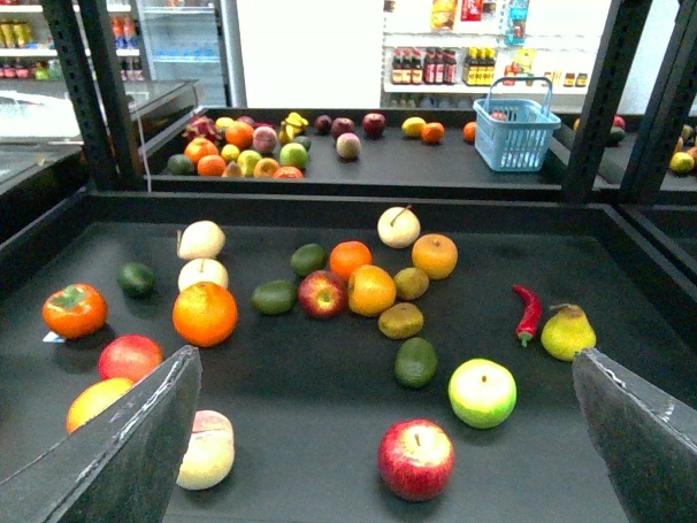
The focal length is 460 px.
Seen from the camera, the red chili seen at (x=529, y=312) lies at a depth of 0.76 metres.
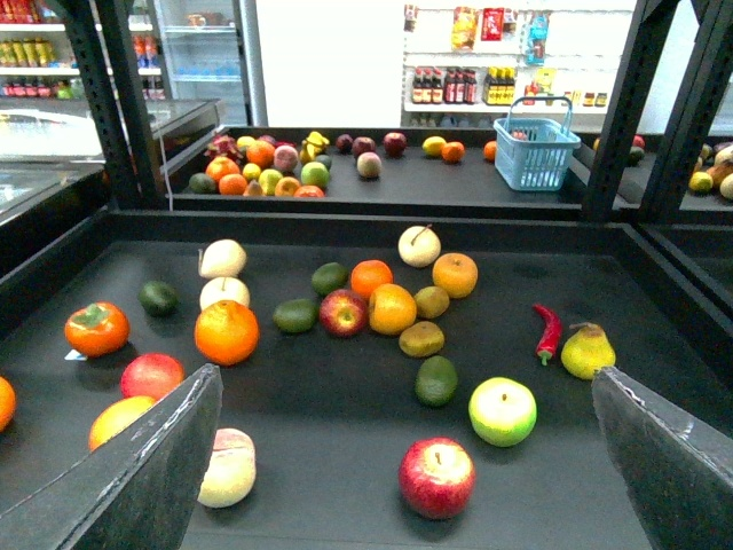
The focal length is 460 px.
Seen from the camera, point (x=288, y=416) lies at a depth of 0.63 metres.
